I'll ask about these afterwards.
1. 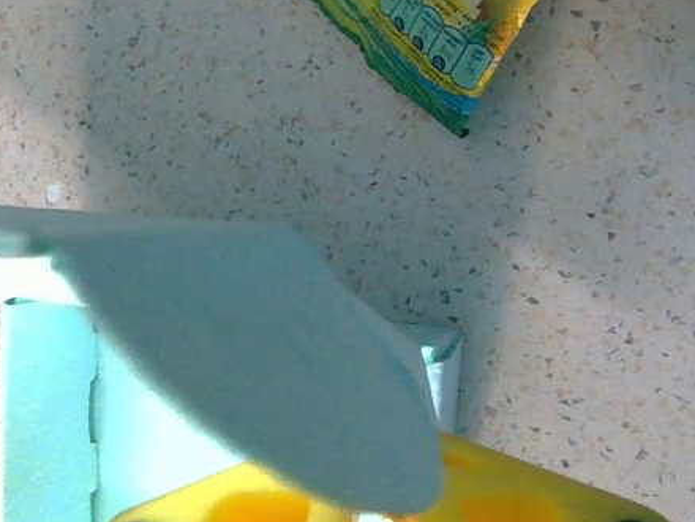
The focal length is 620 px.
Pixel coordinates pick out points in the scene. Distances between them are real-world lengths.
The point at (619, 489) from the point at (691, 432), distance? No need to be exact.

1 in

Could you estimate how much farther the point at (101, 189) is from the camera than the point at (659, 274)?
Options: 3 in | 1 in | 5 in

3 in

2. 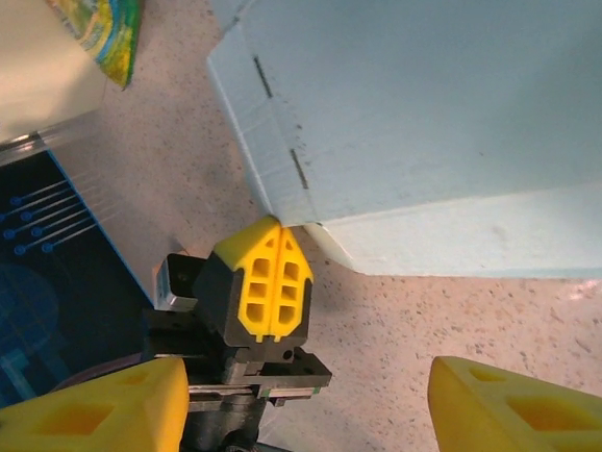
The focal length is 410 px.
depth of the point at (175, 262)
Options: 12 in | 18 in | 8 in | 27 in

12 in

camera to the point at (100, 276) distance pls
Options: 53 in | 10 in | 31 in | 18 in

31 in

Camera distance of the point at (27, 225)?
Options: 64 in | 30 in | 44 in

30 in

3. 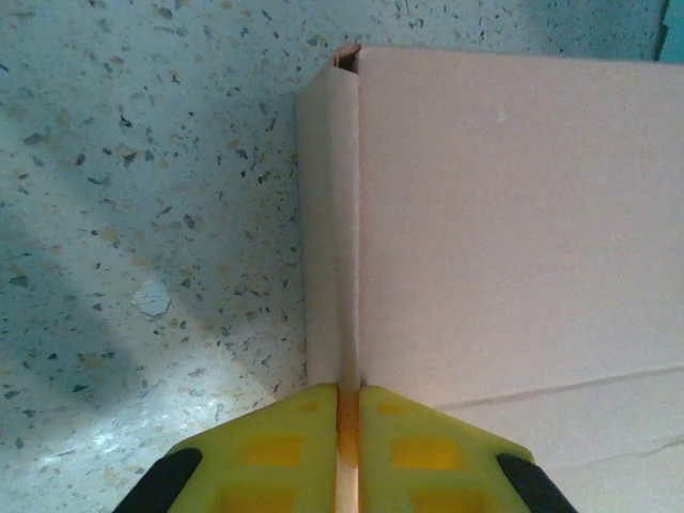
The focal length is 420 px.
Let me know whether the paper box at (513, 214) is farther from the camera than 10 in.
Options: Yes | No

No

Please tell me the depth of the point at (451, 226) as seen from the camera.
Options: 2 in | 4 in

4 in

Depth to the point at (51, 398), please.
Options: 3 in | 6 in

3 in

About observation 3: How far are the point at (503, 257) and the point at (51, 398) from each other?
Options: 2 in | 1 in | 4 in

4 in

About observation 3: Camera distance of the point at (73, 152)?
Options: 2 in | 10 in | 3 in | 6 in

3 in

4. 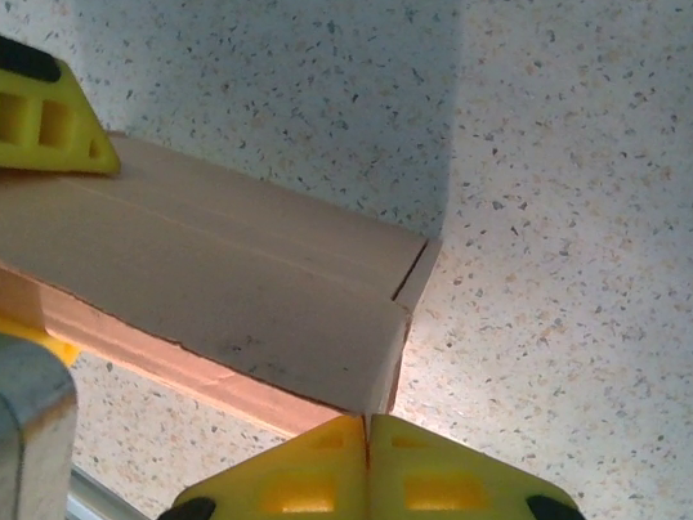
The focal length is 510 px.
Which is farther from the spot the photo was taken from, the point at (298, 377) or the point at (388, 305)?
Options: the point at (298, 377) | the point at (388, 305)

the point at (388, 305)

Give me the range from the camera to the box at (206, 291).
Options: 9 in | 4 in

4 in

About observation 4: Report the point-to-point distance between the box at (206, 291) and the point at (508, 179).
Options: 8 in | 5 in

5 in

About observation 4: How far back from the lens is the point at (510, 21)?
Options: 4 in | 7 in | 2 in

7 in

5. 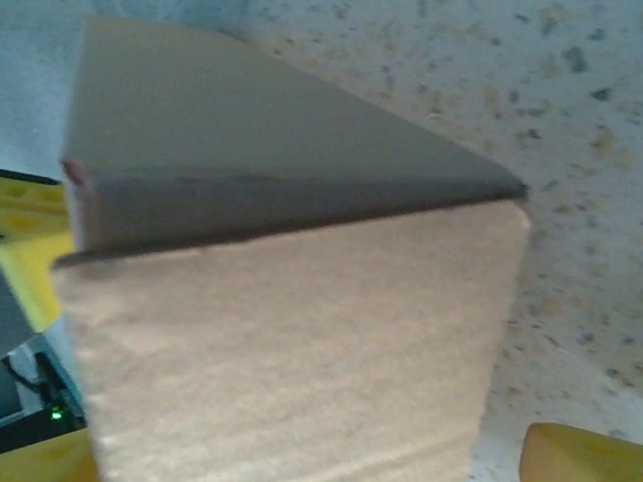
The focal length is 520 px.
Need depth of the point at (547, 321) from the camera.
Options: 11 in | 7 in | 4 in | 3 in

4 in

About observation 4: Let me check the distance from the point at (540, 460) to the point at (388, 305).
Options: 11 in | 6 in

6 in

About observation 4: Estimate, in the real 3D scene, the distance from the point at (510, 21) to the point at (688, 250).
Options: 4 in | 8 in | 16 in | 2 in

4 in

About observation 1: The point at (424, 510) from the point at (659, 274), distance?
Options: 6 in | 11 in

6 in

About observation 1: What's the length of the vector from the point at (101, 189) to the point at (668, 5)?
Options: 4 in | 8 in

8 in

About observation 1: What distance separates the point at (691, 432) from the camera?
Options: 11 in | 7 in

7 in

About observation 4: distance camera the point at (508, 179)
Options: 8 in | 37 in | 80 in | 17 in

8 in

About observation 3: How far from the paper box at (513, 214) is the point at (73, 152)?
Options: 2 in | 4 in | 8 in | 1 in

4 in

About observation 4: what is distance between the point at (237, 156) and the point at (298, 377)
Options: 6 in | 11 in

6 in

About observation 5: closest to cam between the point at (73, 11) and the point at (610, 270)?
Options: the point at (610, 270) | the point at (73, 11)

the point at (610, 270)

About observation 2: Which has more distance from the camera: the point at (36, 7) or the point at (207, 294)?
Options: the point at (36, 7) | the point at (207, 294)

the point at (36, 7)

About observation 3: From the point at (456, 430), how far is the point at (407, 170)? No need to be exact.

2 in

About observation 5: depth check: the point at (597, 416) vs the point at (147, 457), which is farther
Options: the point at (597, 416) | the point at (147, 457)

the point at (597, 416)

